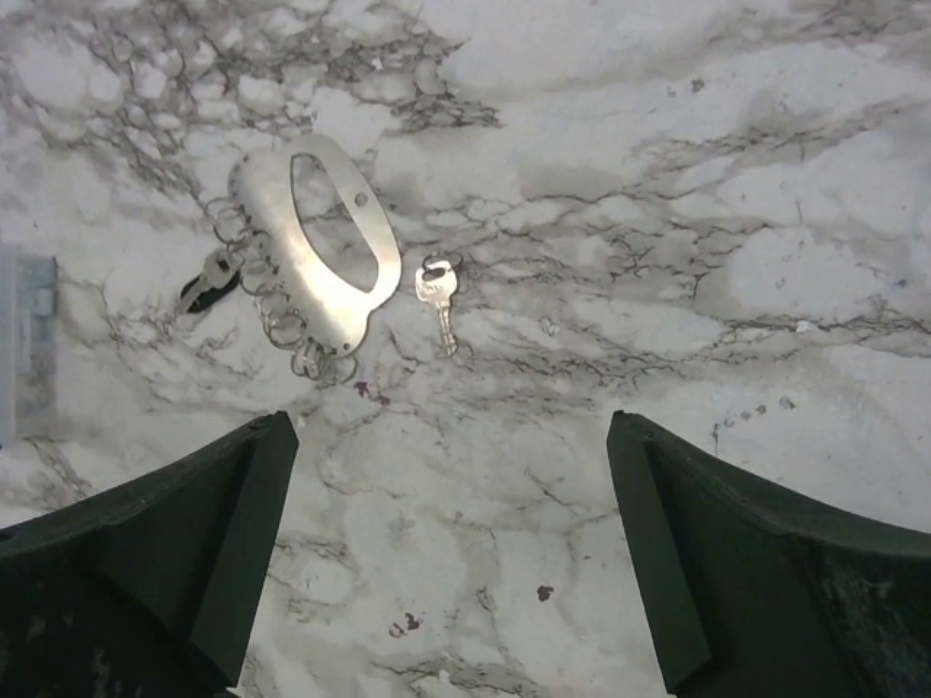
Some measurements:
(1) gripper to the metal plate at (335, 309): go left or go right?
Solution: Easy: left.
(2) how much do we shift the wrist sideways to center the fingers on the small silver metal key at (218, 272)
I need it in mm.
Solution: Something like 156 mm to the left.
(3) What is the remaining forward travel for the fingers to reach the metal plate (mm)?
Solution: Close to 161 mm.
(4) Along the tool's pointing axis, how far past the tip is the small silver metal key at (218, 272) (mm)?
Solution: 197 mm ahead.
